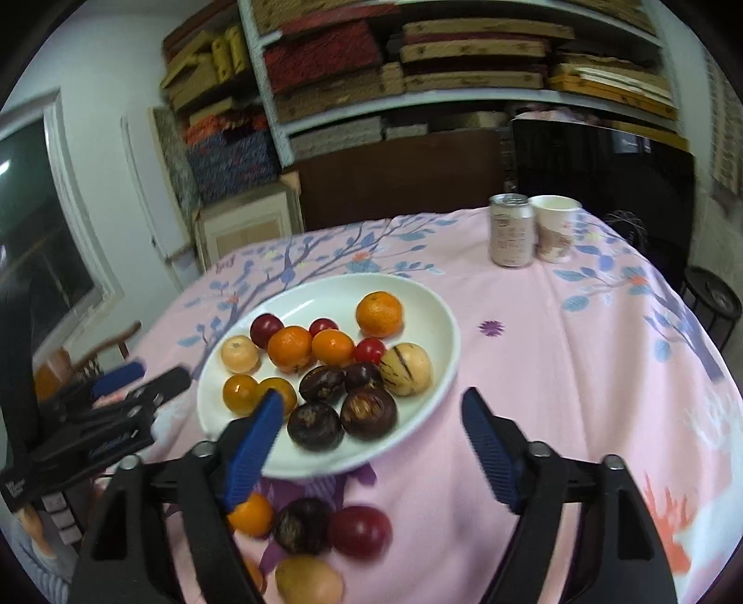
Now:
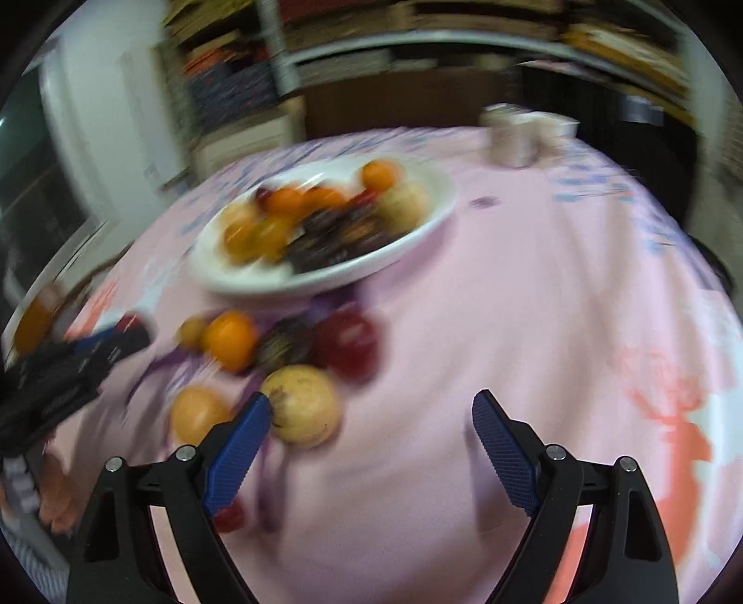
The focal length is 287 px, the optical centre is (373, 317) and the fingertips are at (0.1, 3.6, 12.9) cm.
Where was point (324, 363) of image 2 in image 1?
[335, 547]
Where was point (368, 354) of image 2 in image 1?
[376, 545]
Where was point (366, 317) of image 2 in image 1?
[374, 503]
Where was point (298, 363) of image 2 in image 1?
[307, 552]
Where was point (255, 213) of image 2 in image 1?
[256, 350]
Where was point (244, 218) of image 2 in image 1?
[246, 357]
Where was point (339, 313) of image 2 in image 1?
[347, 509]
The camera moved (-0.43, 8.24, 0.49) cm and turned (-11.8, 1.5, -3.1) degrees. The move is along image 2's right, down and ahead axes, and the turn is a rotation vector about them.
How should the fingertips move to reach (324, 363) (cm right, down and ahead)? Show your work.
Match in image 1: (335, 547)
Lens distortion: too large to triangulate
Estimated depth ≈ 14.7 cm
Right of the camera = (x - centre x) * depth / focal length = (324 - 373) * 14.7 / 287 = -2.5 cm
Down from the camera = (y - centre y) * depth / focal length = (363 - 317) * 14.7 / 287 = 2.4 cm
Offset = (right, down, depth) - fingertips = (-2.5, 2.4, 14.7) - (0.1, 3.6, 12.9) = (-2.6, -1.2, 1.8) cm
Between the fingers? no
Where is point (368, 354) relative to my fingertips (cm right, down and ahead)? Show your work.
Match in image 1: (376, 545)
Lens distortion: too large to triangulate
Estimated depth ≈ 13.9 cm
Right of the camera = (x - centre x) * depth / focal length = (368 - 373) * 13.9 / 287 = -0.2 cm
Down from the camera = (y - centre y) * depth / focal length = (354 - 317) * 13.9 / 287 = 1.8 cm
Offset = (right, down, depth) - fingertips = (-0.2, 1.8, 13.9) - (0.1, 3.6, 12.9) = (-0.3, -1.8, 1.0) cm
Between the fingers? maybe
